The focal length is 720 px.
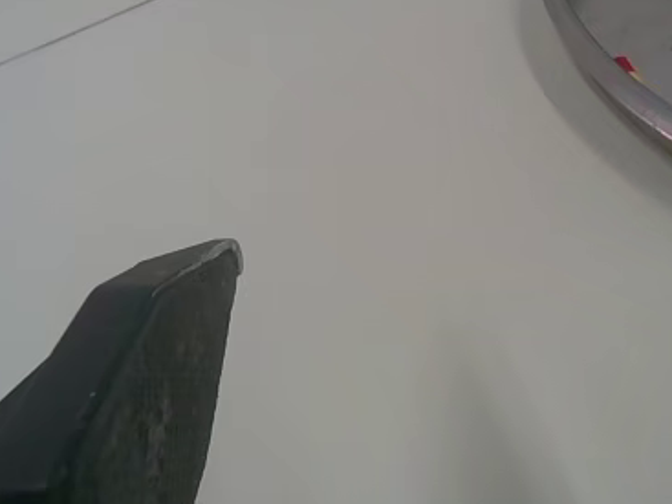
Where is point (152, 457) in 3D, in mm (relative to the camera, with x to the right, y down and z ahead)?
(-17, 19, 73)

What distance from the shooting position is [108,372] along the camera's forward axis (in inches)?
2.63

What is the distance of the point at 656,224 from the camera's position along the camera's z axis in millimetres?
189

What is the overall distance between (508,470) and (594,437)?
0.022 meters

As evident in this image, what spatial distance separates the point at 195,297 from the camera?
0.087 metres

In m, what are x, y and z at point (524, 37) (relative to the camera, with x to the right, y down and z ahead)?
(0.068, -0.077, 0.248)

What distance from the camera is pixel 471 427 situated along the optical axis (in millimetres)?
178

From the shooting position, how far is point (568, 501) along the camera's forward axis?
161 mm

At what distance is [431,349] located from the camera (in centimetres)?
19.3

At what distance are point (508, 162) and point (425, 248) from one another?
0.128ft

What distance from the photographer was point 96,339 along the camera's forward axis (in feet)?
0.235

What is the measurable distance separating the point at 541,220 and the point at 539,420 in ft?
0.192

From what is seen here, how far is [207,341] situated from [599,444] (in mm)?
110

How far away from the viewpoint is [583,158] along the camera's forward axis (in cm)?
21.1

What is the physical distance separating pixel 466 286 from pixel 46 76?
238 millimetres

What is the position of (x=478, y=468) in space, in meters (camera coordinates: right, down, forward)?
(0.034, 0.051, 0.173)

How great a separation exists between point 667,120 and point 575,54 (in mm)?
42

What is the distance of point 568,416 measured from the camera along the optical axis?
0.560ft
